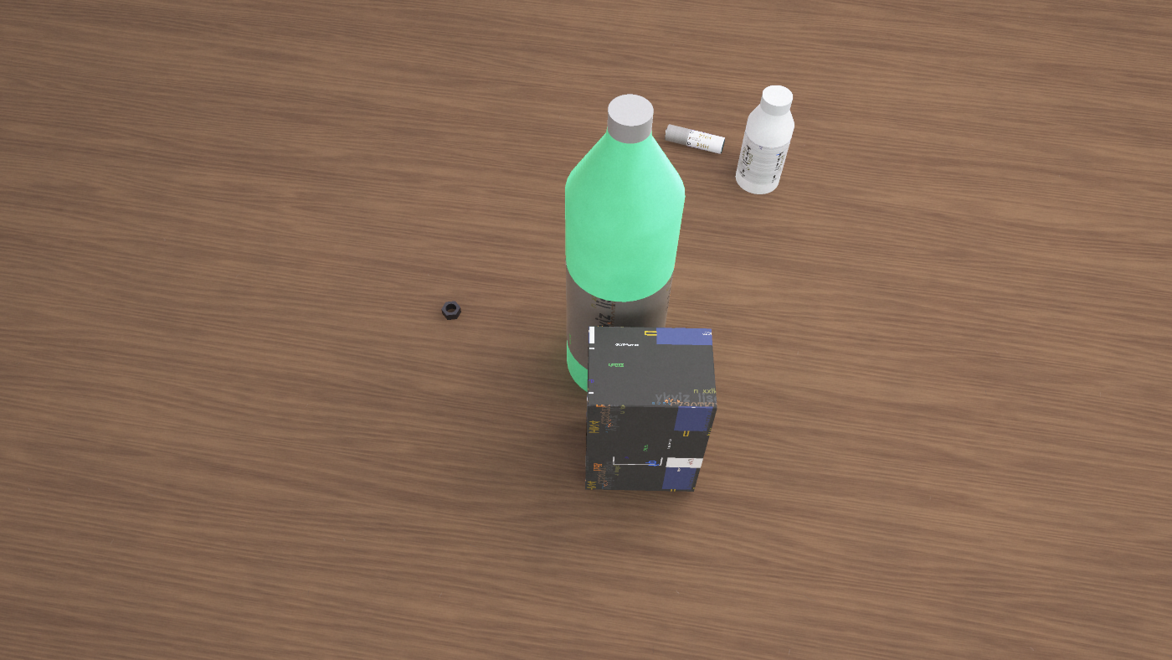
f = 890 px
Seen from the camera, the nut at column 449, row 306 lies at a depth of 87 cm.
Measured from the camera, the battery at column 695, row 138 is 99 cm away.
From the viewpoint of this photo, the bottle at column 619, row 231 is 62 cm away.
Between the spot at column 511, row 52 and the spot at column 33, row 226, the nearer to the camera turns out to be the spot at column 33, row 226.
